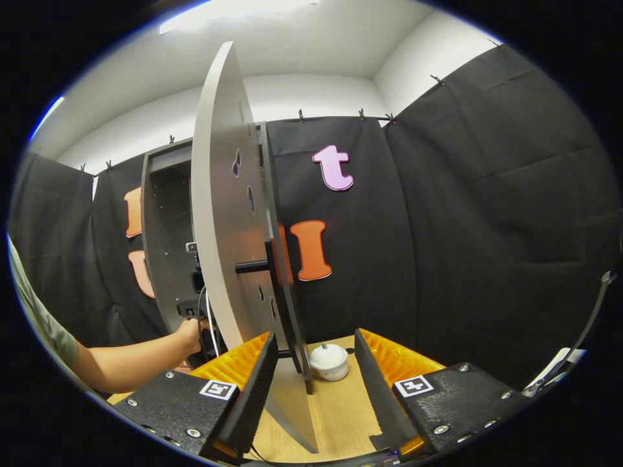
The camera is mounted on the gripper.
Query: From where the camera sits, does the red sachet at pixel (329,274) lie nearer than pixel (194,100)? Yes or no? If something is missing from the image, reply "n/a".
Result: n/a
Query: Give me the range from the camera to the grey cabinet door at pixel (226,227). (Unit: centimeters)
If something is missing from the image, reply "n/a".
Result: 15.3 centimetres
